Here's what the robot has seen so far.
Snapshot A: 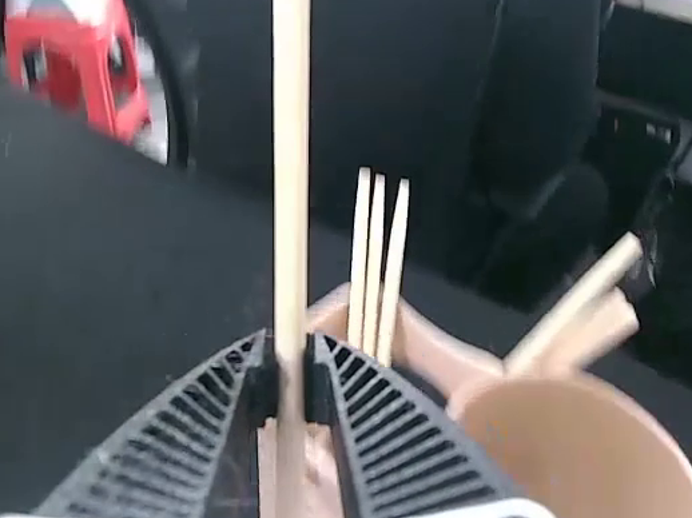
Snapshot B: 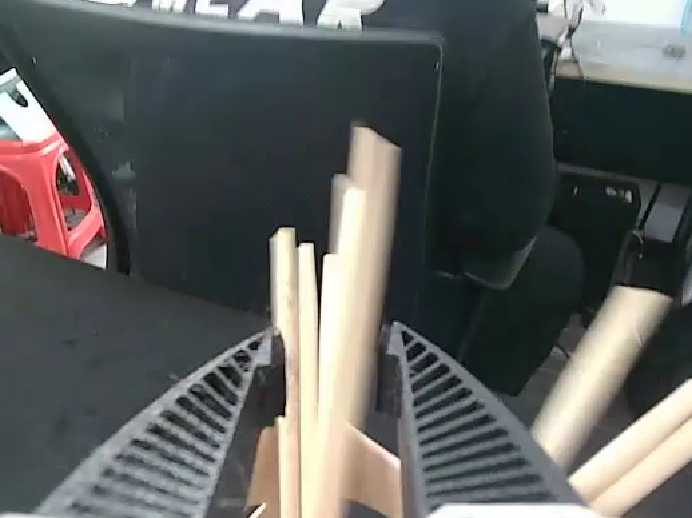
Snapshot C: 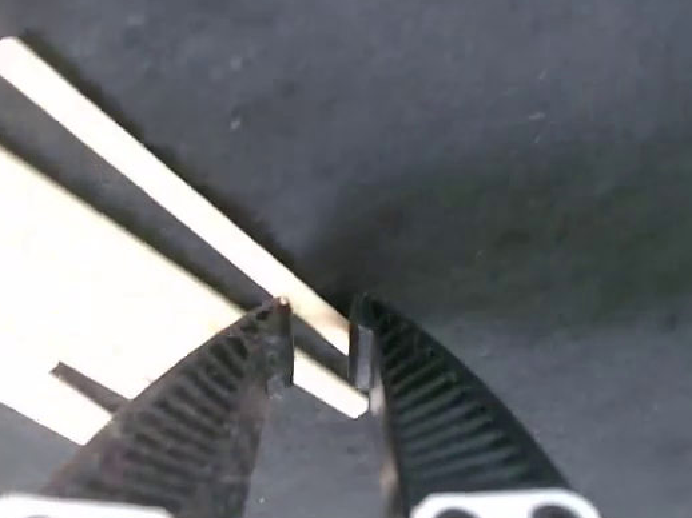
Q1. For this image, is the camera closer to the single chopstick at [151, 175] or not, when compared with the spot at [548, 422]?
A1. Yes

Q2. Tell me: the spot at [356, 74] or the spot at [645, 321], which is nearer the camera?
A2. The spot at [356, 74]

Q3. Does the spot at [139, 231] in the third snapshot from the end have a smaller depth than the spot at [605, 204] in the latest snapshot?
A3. No

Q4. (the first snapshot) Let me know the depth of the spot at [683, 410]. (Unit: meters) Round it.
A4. 0.40 m

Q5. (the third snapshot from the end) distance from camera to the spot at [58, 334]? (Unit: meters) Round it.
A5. 0.42 m

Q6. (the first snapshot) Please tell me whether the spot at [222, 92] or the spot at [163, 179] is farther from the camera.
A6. The spot at [222, 92]

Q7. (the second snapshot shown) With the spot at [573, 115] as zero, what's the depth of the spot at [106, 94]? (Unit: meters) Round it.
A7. -0.96 m

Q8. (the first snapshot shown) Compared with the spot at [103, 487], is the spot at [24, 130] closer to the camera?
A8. No

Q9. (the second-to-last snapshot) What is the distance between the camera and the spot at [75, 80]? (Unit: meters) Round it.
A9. 0.60 m

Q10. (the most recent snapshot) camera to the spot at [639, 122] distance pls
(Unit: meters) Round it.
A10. 0.10 m

